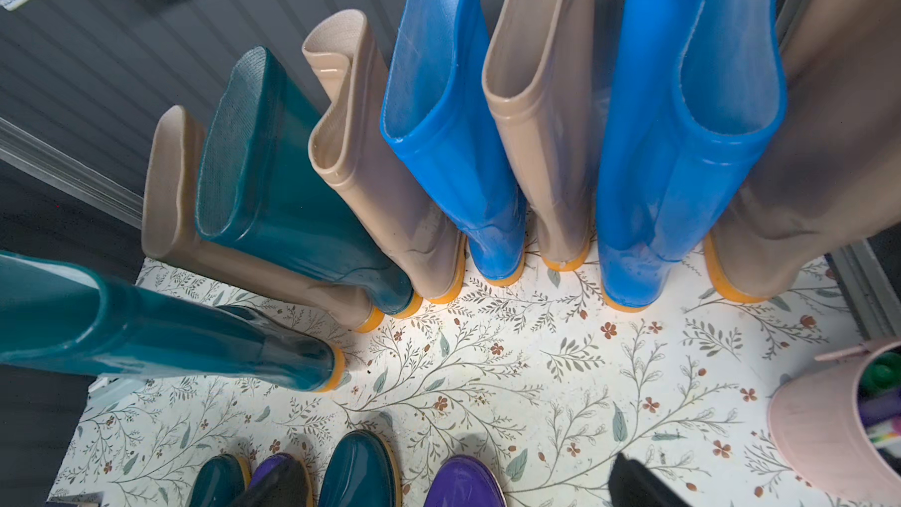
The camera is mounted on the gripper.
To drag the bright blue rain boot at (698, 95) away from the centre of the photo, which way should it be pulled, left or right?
Right.

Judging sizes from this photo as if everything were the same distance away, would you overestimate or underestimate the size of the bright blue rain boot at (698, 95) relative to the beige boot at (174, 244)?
Overestimate.

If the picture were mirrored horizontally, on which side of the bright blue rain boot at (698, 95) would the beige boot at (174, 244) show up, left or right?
Right.

